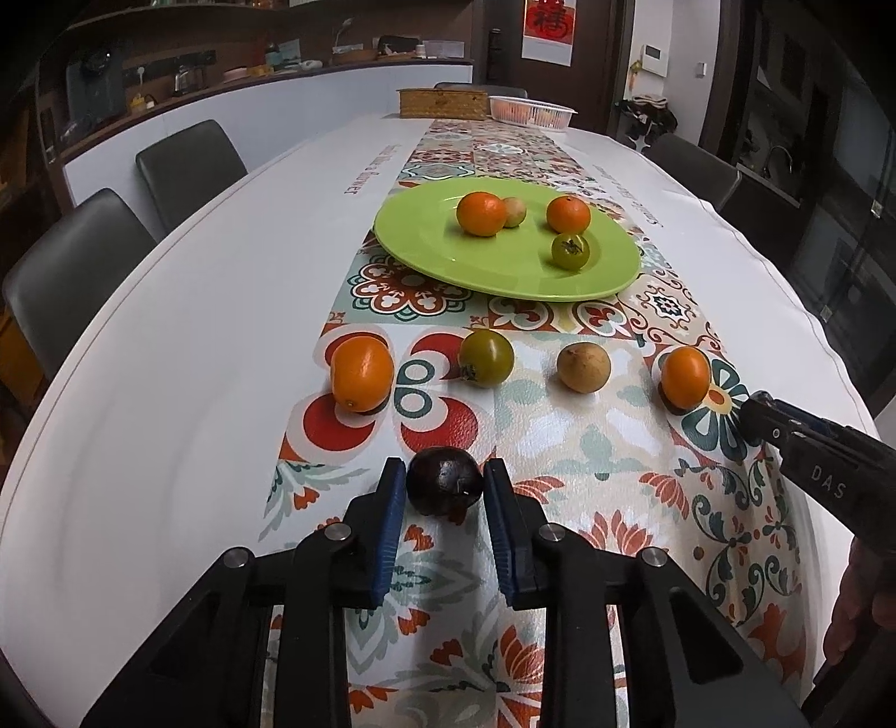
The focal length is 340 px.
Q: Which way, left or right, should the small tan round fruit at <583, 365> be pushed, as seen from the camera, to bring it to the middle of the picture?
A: Left.
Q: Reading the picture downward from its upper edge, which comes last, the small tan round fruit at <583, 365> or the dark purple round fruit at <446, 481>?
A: The dark purple round fruit.
